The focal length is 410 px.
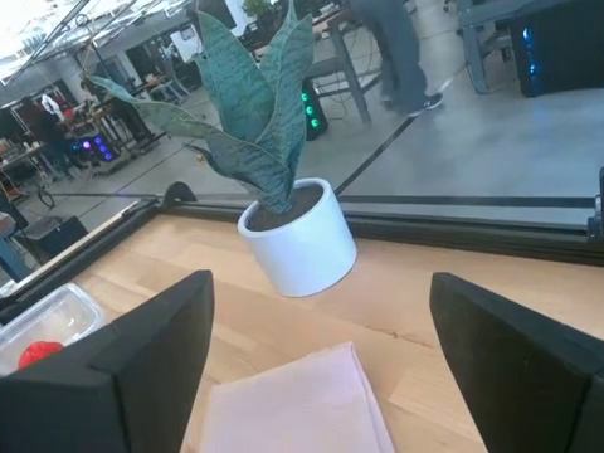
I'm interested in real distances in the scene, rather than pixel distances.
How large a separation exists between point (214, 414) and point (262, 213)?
183 millimetres

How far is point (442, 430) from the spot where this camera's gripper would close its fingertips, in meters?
0.162

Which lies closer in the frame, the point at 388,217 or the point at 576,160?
the point at 388,217

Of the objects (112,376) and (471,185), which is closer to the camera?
(112,376)

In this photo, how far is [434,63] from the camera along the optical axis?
3051 mm

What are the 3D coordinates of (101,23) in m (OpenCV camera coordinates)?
(-1.811, -1.832, 3.579)

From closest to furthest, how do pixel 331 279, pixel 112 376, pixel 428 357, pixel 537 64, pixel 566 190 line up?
pixel 112 376
pixel 428 357
pixel 331 279
pixel 566 190
pixel 537 64

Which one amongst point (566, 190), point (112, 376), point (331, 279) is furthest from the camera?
point (566, 190)

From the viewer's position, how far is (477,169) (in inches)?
83.39

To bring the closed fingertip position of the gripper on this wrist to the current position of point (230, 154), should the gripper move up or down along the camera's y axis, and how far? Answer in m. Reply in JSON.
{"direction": "up", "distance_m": 0.075}

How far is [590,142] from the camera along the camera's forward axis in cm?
192.4

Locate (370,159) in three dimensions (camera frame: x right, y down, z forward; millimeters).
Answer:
(453, -448, 2715)

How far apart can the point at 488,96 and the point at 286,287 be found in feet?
9.347

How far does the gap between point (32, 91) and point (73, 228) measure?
88.31 inches

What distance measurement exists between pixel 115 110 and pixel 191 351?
4333 millimetres

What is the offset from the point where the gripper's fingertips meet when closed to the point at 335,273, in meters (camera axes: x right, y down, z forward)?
(0.022, 0.025, 0.263)

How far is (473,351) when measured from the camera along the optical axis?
8.8 cm

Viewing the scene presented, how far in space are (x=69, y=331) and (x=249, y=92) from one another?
0.390m

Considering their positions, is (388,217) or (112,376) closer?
(112,376)

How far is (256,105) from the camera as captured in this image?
31.8 cm

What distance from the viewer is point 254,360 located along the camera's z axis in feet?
1.081

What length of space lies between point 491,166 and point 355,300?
6.579 ft

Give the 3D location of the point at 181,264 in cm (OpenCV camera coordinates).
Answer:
(-16.1, 5.1, 53.9)

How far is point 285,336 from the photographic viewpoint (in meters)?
0.340

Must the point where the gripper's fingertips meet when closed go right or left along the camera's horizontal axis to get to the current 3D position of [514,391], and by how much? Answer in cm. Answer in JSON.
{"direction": "right", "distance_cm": 3.2}

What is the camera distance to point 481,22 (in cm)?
265.1

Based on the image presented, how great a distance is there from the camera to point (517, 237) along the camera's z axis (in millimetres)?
312
